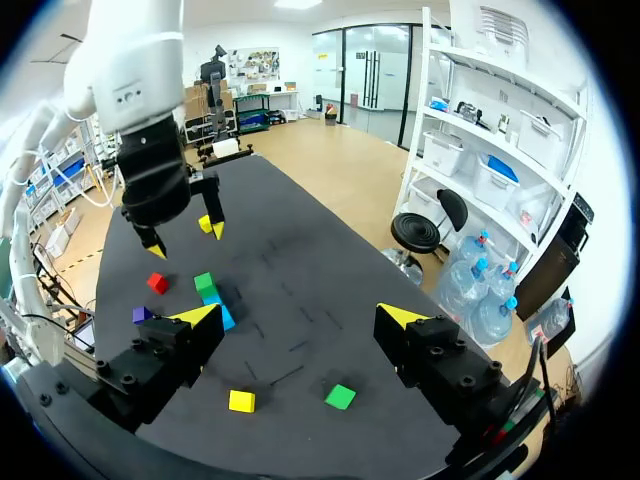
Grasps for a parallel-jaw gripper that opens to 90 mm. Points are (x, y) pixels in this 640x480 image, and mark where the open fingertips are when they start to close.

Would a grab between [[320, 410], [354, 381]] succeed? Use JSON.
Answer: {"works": true}

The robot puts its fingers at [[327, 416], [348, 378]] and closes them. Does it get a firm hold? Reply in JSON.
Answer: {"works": true}

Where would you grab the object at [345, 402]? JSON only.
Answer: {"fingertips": [[323, 389], [354, 405]]}

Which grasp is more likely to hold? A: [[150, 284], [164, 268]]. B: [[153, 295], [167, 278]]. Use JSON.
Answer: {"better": "B", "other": "slips"}

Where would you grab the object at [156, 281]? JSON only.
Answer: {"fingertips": [[160, 301], [161, 272]]}

